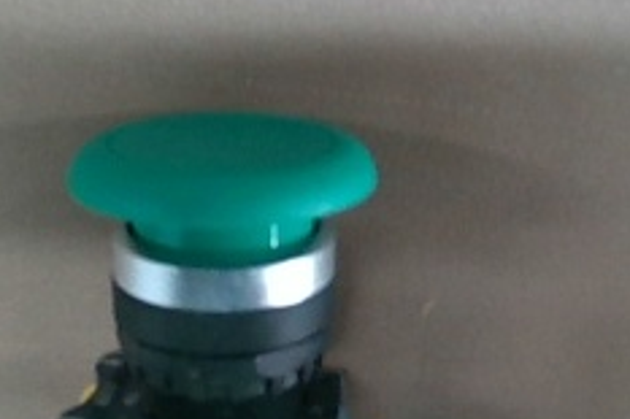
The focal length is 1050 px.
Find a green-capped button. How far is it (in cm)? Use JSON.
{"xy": [231, 190], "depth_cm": 12.4}
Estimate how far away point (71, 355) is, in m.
0.163
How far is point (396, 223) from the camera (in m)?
0.154
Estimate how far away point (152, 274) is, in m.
0.126
